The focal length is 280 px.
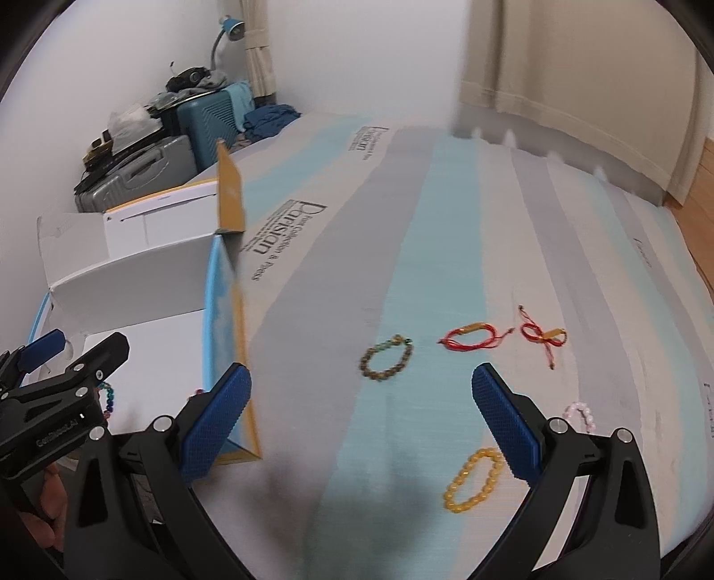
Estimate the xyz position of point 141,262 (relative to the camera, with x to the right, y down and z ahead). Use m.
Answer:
(-0.293, -0.037, 0.270)

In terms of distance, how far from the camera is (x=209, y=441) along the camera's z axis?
7.0cm

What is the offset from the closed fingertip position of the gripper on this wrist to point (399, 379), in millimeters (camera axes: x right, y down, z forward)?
(38, 66, 174)

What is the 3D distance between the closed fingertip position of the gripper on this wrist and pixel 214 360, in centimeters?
14.0

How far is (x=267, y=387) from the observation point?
29.0cm

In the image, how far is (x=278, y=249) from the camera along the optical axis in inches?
18.35

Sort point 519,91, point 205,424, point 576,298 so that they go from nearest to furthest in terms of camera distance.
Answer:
point 205,424 → point 576,298 → point 519,91

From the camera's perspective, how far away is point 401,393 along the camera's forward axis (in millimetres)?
292

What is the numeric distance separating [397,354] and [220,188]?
0.990 ft

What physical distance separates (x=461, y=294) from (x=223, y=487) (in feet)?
1.34

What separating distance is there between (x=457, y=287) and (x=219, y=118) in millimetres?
1071

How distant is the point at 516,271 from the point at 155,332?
0.62m

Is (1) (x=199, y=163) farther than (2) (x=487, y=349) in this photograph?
Yes

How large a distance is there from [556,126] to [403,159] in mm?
645

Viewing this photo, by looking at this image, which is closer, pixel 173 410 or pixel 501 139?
pixel 173 410

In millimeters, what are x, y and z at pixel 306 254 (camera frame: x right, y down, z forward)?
(-99, -62, 459)

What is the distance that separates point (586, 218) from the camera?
62.8 centimetres

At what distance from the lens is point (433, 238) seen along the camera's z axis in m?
0.51

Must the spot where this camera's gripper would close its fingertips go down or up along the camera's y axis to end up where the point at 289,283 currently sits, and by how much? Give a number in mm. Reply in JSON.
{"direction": "up", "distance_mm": 48}

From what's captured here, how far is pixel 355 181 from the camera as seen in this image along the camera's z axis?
2.230ft

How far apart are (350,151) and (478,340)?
2.462 ft

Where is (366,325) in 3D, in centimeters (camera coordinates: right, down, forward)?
(0.1, 4.5, 35.8)

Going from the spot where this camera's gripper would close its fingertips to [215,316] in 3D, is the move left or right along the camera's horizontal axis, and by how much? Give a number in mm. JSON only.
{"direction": "left", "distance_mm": 140}

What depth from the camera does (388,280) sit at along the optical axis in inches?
16.55

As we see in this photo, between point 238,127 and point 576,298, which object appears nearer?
point 576,298

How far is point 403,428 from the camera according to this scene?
265 millimetres

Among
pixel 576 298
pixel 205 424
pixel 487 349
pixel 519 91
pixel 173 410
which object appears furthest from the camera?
pixel 519 91
